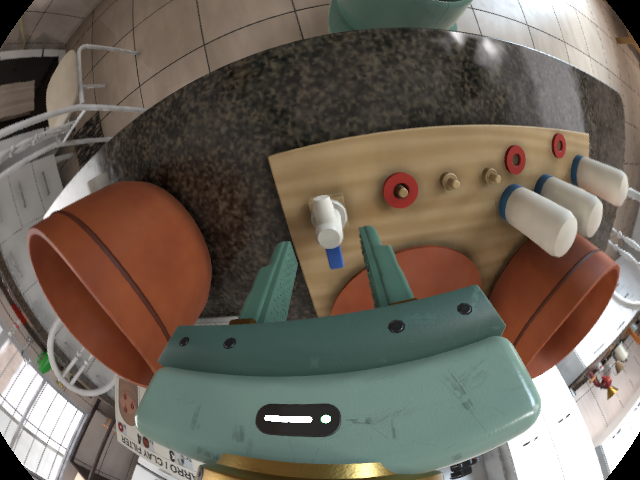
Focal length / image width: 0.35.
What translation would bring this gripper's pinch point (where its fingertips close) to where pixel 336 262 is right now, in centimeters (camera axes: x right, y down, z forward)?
(0.9, 1.4, 3.1)

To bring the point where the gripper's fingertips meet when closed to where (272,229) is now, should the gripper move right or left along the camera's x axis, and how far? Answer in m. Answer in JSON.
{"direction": "left", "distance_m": 0.057}

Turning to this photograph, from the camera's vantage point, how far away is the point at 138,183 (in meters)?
0.186

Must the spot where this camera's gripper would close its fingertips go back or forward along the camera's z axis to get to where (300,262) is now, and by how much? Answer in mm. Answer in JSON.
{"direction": "forward", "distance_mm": 96}

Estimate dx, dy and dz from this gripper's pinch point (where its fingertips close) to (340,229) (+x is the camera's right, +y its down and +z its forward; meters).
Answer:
(0.010, -0.012, 0.011)

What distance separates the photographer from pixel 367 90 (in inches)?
6.84

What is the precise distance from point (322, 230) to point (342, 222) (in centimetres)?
4.5

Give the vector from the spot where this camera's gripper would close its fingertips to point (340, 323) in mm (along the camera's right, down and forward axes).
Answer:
(1, 19, -91)

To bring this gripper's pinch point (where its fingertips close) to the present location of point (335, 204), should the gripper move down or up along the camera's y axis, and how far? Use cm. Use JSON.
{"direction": "up", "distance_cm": 3.5}

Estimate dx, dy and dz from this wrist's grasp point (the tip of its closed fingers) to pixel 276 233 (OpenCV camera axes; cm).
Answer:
(-5.3, -1.2, 9.3)

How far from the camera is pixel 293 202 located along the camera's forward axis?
0.216 metres

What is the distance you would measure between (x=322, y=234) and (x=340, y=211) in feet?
0.140

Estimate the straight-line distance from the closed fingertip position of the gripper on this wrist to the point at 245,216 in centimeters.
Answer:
12.5

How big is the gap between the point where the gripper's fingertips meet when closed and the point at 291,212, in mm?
82

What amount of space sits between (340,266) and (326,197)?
0.059 metres

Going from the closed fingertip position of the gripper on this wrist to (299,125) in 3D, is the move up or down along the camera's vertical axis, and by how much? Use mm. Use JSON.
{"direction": "up", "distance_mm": 112}

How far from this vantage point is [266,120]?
191mm

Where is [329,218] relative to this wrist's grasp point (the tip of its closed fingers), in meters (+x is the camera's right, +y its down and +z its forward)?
(0.002, -0.020, 0.010)

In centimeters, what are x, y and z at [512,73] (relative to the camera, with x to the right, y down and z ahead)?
(22.2, -19.2, 13.8)

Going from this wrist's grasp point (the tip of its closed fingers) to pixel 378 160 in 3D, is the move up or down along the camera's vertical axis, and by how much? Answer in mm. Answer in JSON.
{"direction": "up", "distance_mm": 78}
